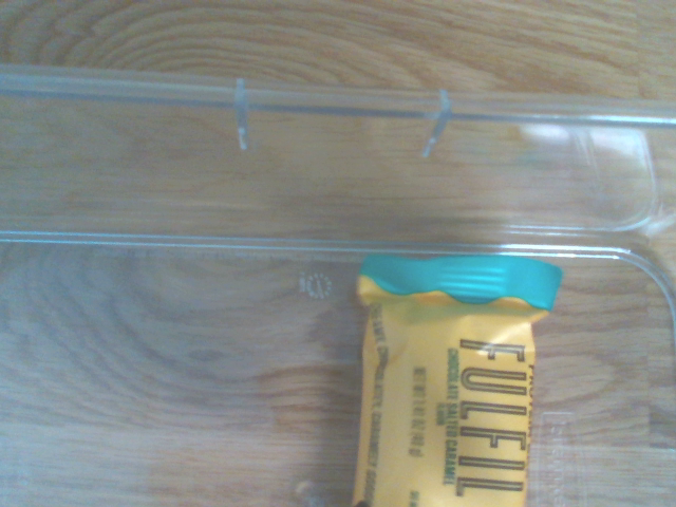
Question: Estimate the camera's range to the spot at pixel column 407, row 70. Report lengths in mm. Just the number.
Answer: 209

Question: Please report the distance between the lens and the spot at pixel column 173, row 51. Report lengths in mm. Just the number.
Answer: 204

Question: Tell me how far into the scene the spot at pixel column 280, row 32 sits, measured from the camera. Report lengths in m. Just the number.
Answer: 0.207

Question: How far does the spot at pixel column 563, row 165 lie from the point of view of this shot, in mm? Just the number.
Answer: 220

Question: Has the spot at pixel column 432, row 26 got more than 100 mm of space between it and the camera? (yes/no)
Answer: Yes.

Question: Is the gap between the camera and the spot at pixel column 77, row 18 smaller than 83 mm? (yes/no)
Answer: No.

